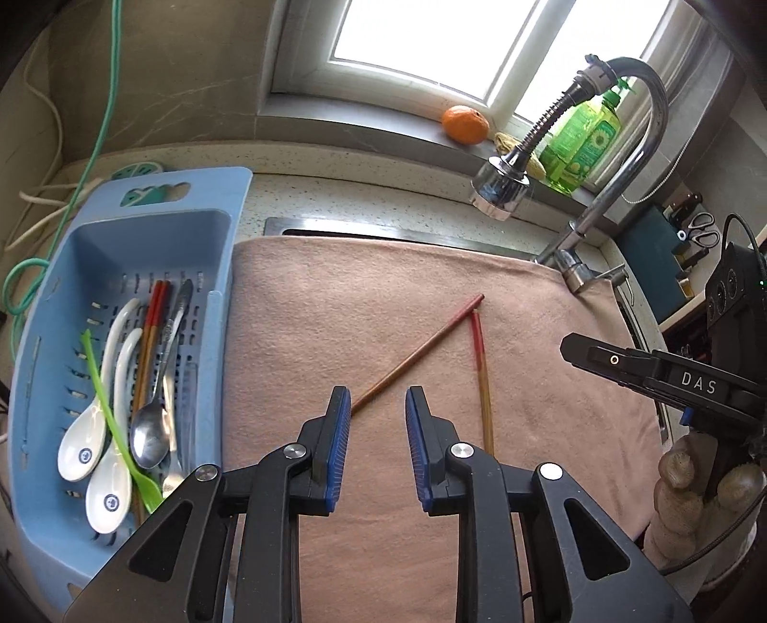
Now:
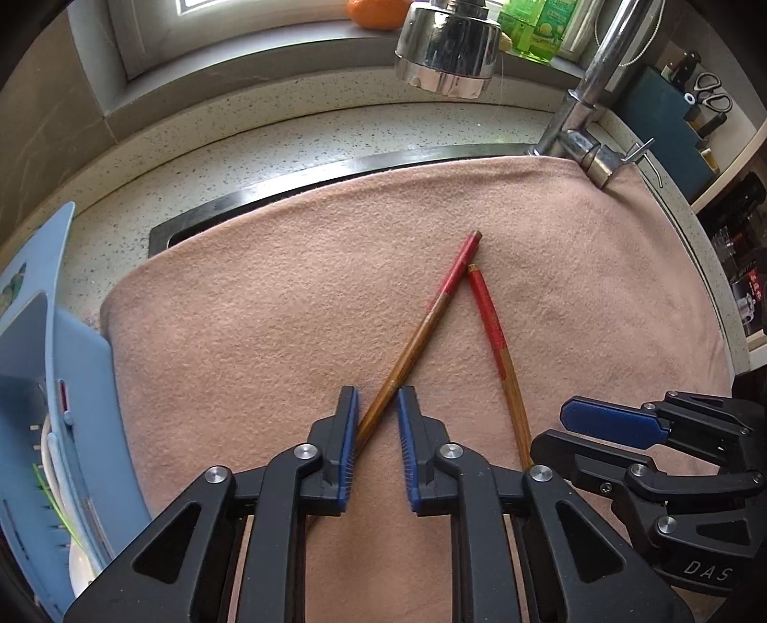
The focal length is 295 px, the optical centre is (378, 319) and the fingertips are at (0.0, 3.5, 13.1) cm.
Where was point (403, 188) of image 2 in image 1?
[448, 259]
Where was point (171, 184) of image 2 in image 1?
[286, 193]
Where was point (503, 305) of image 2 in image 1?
[487, 337]
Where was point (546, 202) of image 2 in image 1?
[528, 291]
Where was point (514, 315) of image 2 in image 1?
[492, 343]
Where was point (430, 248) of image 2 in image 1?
[454, 295]
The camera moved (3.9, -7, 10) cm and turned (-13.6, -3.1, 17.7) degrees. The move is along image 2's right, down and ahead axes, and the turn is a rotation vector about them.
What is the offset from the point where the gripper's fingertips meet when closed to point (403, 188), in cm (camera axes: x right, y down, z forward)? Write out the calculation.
Same point in image 1: (448, 259)
Lens distortion: small
Corrected for the turn = (448, 259) rotated by (13.6, 3.1, -17.7) degrees = (437, 157)
Shift in x = 437 - 403 = 34 px
Pixels from centre = 437 - 378 = 59 px
Depth = (focal length × move right - pixels from centre × move ahead) / shift = (295 × 3.9 - 59 × 10) / 34 = (1150.5 - 590) / 34 = 560.5 / 34 = 16.5 cm
Right of the camera ≈ 1.6 cm
Down from the camera ≈ -7.9 cm
Offset = (right, down, depth) - fingertips = (1.6, -7.9, 16.5) - (0.0, 3.5, 13.1) = (1.6, -11.4, 3.4) cm
Is that point where the fingertips would close? no
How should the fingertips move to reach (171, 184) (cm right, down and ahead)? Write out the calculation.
Same point in image 1: (286, 193)
Lens distortion: too large to triangulate
Depth by eye ≈ 20.5 cm
Right of the camera ≈ -19.4 cm
Down from the camera ≈ -12.7 cm
Offset = (right, down, depth) - fingertips = (-19.4, -12.7, 20.5) - (0.0, 3.5, 13.1) = (-19.4, -16.2, 7.4) cm
Is that point where the fingertips would close? no
